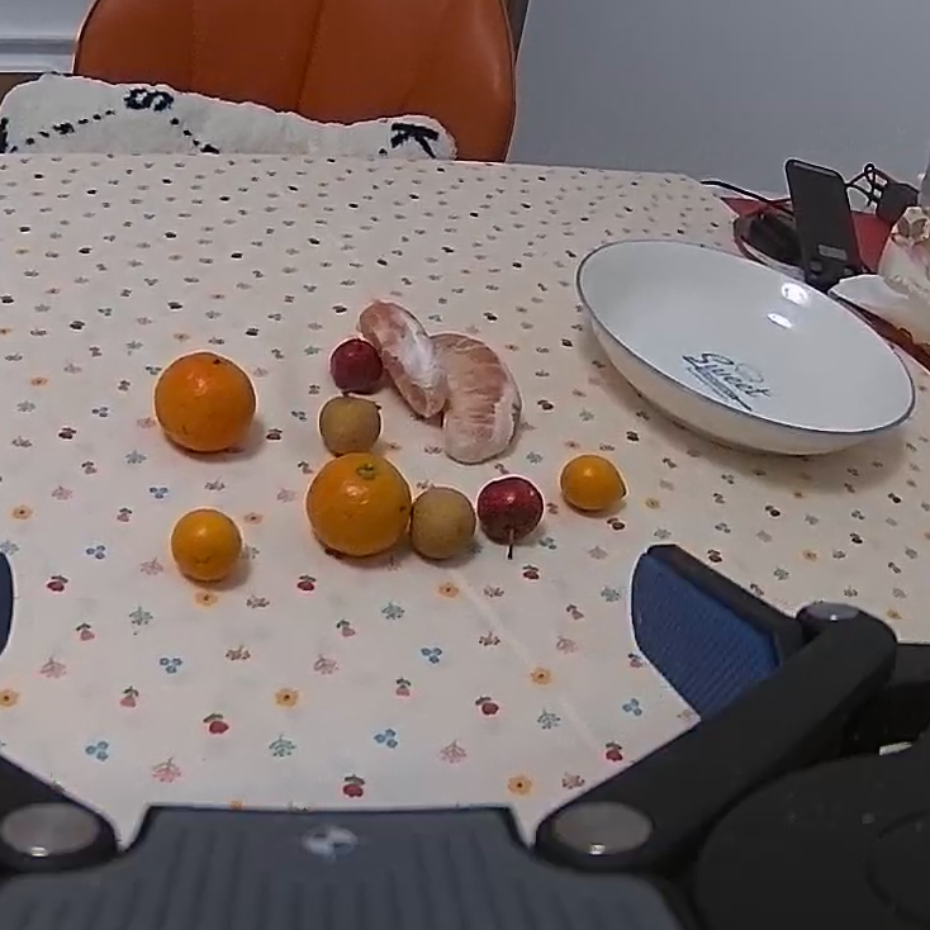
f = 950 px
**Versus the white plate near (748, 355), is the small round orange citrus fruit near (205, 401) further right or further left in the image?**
left

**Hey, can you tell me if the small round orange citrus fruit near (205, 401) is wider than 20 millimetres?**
yes

